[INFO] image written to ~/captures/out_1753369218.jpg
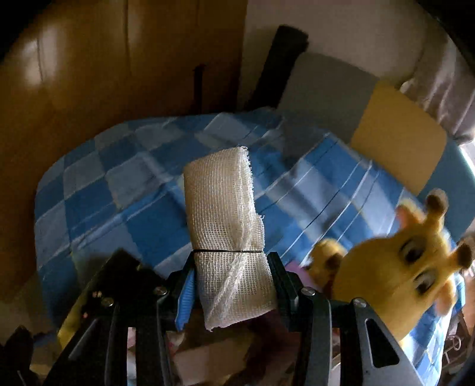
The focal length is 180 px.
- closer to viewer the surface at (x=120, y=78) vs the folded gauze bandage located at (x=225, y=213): the folded gauze bandage located at (x=225, y=213)
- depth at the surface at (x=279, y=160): 47 cm
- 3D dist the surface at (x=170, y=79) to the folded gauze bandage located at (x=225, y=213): 98 cm
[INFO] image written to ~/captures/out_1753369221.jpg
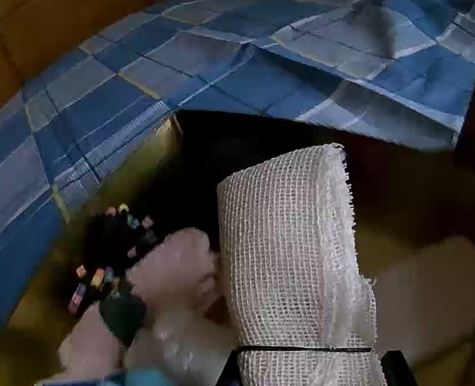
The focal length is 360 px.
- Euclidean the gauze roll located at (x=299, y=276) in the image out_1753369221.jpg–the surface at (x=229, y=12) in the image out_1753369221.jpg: 59 cm
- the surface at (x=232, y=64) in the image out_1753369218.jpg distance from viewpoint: 94 cm
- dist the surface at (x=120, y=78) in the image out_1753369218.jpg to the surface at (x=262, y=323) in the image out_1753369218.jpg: 97 cm
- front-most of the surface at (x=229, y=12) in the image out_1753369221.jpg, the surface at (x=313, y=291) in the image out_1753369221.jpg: the surface at (x=313, y=291) in the image out_1753369221.jpg
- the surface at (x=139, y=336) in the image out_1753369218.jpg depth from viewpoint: 5 cm
